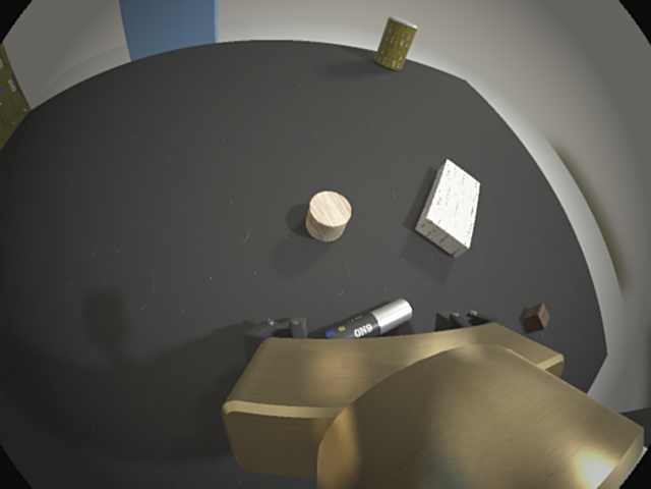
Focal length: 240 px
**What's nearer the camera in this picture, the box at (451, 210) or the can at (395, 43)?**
the box

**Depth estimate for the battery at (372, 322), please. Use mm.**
153 mm

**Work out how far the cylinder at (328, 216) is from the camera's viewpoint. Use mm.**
176 mm

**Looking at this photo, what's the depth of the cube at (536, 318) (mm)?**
179 mm

